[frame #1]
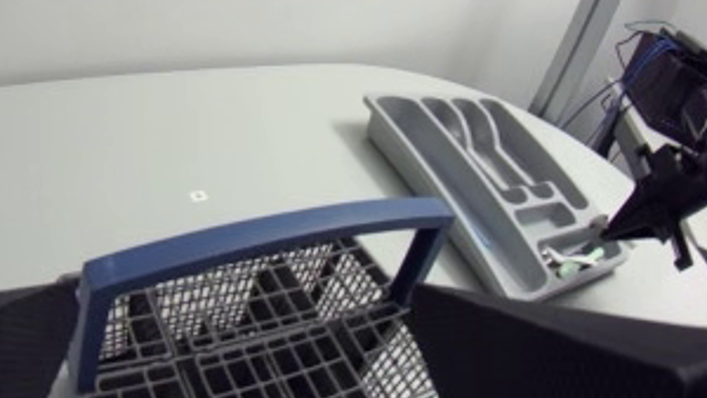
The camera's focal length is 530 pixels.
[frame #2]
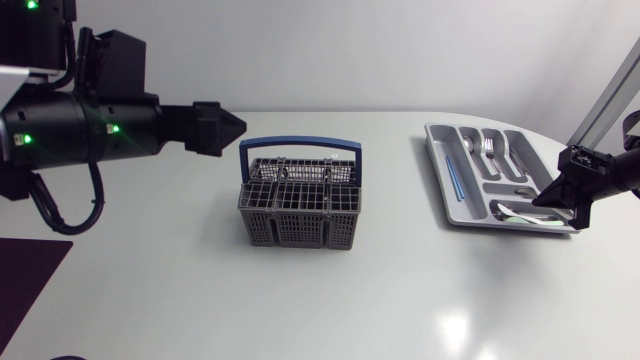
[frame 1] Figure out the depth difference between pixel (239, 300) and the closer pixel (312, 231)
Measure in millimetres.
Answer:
Around 84 millimeters
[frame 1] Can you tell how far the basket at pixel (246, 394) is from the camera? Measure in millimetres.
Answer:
Around 282 millimeters
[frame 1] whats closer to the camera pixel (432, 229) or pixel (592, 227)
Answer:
Pixel (432, 229)
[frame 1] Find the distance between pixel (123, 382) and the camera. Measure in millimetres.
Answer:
Around 252 millimeters
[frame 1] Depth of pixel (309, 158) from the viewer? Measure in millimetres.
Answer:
Around 675 millimeters
